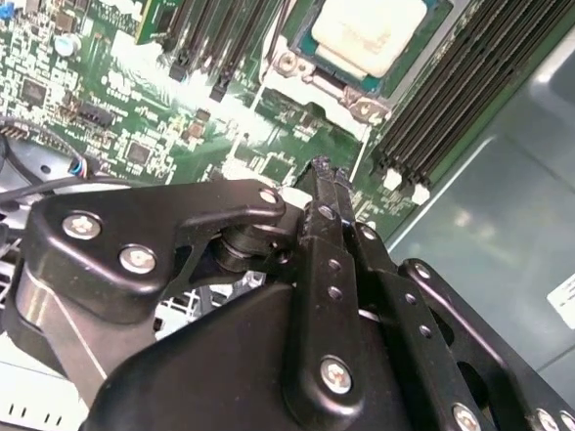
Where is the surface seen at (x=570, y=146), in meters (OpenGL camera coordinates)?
(0.122, 0.030, -0.163)

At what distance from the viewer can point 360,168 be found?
0.228 m

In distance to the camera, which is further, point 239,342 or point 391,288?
point 391,288

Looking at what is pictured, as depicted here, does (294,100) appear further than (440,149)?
No

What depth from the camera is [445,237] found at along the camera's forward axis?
211 millimetres

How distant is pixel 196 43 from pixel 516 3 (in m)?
0.153

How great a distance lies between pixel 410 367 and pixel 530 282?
10.9 cm

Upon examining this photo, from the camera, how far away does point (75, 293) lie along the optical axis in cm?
6.6

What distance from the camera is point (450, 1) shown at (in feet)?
0.580

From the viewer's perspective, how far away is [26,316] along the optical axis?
73 mm

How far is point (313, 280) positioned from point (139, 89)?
16.4 centimetres

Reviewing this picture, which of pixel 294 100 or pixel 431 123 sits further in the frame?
pixel 431 123

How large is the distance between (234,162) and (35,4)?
117 millimetres

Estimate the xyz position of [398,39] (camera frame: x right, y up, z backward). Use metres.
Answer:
(0.052, 0.083, -0.180)

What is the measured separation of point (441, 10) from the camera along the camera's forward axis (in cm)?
17.9

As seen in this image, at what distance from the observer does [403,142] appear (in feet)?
0.702

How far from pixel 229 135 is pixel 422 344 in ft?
0.539

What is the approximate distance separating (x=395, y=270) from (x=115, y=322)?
3.12 inches

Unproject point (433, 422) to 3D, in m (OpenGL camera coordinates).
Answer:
(0.025, -0.035, -0.065)

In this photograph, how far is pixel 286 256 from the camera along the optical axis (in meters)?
0.117

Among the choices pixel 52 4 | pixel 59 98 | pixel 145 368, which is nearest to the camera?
pixel 145 368

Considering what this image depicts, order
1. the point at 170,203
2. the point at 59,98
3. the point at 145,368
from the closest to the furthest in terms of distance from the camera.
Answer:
the point at 145,368, the point at 170,203, the point at 59,98

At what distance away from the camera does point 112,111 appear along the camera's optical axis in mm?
207
